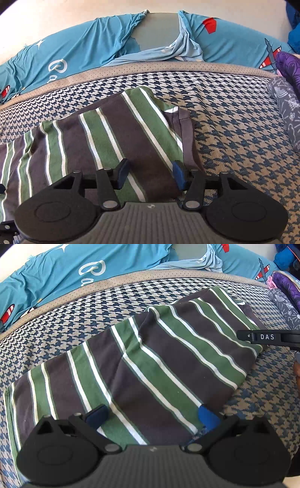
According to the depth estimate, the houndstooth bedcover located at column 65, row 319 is 24.4 cm from the camera.
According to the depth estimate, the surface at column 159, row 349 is 18.7 cm from the camera.
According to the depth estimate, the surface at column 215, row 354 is 18.3 cm from the camera.
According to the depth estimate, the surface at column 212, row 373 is 17.0 cm from the camera.
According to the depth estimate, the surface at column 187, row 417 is 14.4 cm from the camera.
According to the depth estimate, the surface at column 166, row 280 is 32.5 cm from the camera.
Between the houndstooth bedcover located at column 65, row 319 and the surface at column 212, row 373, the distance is 29.9 cm.
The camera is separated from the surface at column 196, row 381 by 16.6 cm.
